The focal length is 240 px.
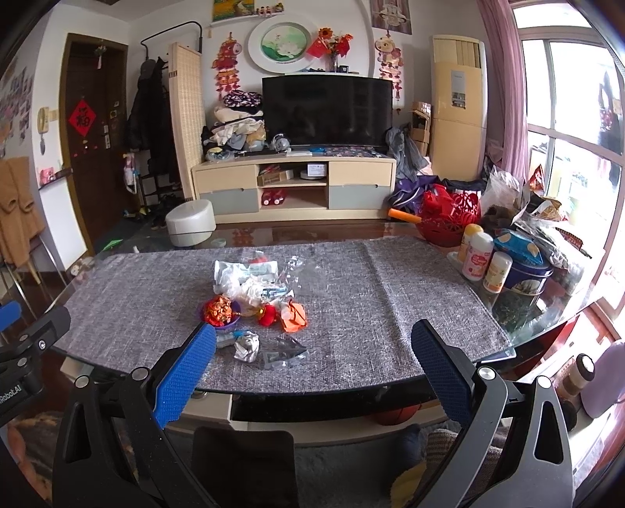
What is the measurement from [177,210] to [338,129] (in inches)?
54.82

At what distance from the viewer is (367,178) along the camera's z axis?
1.617 m

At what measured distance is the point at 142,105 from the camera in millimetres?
1397

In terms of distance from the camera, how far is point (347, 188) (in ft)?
5.429

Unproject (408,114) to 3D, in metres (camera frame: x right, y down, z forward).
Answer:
(0.888, -1.318, 1.802)

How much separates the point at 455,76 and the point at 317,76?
1.137 meters

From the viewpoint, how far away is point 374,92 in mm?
1635

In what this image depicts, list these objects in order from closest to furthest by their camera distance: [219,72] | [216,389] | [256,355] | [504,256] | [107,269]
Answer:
[216,389] < [256,355] < [504,256] < [107,269] < [219,72]

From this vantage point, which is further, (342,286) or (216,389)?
(342,286)

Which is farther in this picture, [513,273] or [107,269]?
[107,269]

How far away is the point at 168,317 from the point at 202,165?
1.497 m

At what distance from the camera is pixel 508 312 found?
0.363 m

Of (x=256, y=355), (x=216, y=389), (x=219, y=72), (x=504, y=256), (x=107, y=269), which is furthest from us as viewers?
(x=219, y=72)

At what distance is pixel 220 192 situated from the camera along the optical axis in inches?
64.27

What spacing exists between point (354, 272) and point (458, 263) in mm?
275

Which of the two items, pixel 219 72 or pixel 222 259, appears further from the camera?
pixel 219 72

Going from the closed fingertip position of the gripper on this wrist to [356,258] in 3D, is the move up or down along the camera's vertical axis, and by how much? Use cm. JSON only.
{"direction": "up", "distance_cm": 3.4}

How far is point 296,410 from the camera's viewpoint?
0.406 m

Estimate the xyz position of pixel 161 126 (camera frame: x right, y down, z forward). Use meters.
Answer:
(-1.327, -1.157, 1.593)

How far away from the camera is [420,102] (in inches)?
60.17

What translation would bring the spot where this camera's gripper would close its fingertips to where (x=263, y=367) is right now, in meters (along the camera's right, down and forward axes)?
(-0.069, 0.119, 0.181)

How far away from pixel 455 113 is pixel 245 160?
1.681 metres

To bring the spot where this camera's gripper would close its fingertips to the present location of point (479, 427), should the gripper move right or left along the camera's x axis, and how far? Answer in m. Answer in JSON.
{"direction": "right", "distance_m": 0.044}

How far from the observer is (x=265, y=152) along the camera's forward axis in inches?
67.13

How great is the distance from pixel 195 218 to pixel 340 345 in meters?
1.269

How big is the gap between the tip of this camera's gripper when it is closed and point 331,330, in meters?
0.257

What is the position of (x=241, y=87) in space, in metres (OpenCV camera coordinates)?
(-0.611, -1.486, 1.659)
